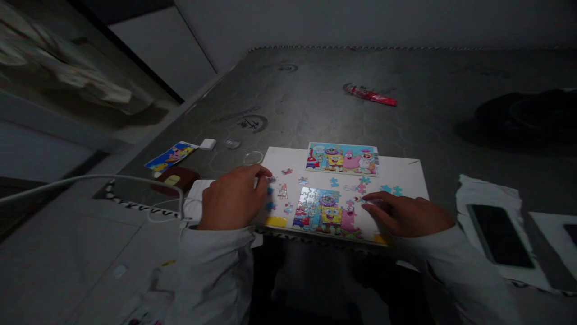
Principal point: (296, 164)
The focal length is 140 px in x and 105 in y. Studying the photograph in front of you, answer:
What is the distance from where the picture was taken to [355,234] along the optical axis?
0.240 metres

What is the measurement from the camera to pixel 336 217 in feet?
0.836

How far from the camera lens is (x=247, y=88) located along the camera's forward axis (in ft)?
2.394

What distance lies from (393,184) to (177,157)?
2.187ft

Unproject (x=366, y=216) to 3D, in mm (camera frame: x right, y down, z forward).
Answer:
(126, 124, 253)

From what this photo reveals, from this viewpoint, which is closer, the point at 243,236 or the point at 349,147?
the point at 243,236

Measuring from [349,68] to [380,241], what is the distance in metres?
1.079

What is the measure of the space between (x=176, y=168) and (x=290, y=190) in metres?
0.439

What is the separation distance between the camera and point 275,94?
2.263 feet

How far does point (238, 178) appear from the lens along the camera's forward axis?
19.2 cm

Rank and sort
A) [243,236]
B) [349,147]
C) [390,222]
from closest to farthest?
[243,236]
[390,222]
[349,147]

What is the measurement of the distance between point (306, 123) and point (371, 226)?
49.6cm

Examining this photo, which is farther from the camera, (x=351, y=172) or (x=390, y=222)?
(x=351, y=172)

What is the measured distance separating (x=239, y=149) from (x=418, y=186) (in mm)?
524

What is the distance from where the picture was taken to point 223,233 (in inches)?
6.00

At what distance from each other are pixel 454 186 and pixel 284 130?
22.92 inches

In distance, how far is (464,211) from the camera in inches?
14.11

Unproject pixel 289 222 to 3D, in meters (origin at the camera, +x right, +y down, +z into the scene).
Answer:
(-0.015, 0.138, 0.256)

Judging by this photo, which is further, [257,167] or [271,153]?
[271,153]

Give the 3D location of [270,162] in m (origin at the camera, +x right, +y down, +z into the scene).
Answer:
(-0.063, -0.008, 0.323)

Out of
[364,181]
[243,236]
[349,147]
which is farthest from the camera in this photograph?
[349,147]

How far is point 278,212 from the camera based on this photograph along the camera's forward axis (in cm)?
26.6

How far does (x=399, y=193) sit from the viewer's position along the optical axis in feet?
0.881
